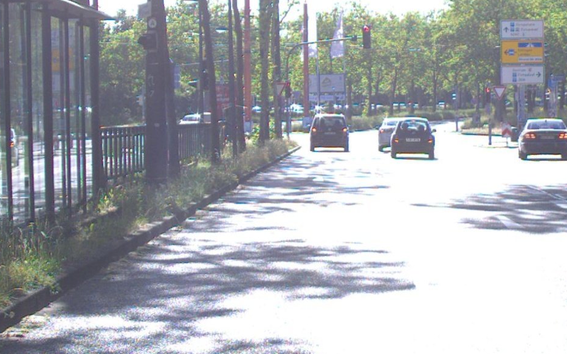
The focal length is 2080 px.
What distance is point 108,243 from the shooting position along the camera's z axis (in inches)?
822

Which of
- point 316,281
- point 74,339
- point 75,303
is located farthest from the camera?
point 316,281

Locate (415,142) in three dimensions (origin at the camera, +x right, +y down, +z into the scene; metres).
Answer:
(4.93, -1.27, 77.48)

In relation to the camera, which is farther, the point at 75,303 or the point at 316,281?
the point at 316,281

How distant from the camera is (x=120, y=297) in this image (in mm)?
16932

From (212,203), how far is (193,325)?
670 inches

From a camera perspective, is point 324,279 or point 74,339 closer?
point 74,339

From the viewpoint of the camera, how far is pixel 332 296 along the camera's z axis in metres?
17.2

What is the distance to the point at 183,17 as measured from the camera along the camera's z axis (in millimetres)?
40452

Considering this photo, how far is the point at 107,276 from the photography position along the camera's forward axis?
1880 cm

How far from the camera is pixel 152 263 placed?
68.0 feet

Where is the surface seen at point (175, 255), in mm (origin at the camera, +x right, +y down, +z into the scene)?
(-1123, 811, 21742)

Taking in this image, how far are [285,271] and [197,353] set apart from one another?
684 cm

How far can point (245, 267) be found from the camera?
65.8ft

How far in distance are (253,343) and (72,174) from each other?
29.5ft

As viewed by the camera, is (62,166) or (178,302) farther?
(62,166)

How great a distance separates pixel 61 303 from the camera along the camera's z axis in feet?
53.3

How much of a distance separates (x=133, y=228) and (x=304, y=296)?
19.0 feet

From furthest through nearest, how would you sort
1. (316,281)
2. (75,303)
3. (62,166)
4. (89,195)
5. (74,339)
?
1. (89,195)
2. (62,166)
3. (316,281)
4. (75,303)
5. (74,339)

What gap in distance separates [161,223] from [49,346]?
1179 centimetres

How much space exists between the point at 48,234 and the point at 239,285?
7.55ft

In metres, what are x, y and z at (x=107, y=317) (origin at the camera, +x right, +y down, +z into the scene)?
(-1.29, 1.02, 15.27)

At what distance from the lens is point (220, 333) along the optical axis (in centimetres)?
1437
